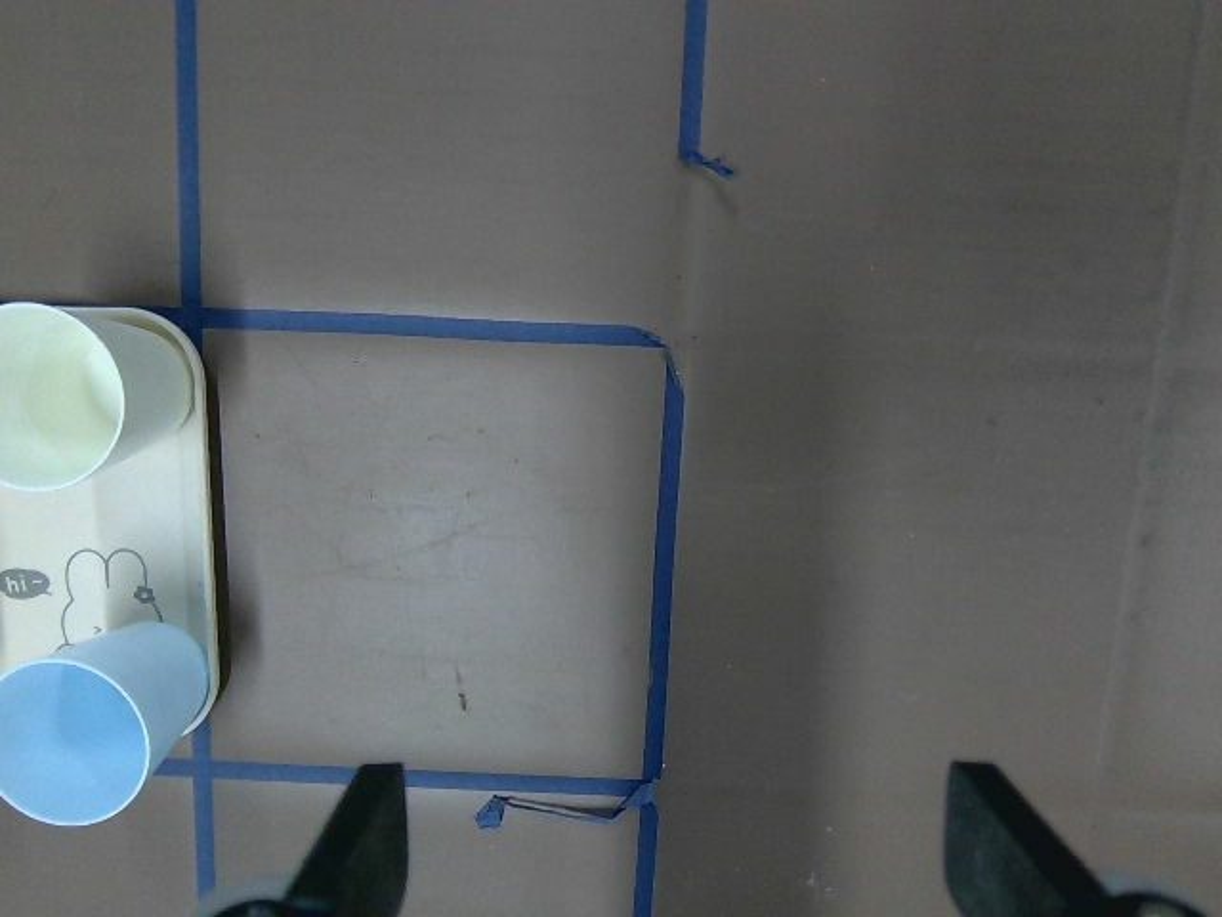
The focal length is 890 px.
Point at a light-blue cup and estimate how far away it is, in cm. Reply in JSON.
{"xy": [96, 715], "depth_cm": 44.3}
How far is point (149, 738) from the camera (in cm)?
38.4
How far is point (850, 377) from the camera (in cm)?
43.9
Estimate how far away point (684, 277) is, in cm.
43.2
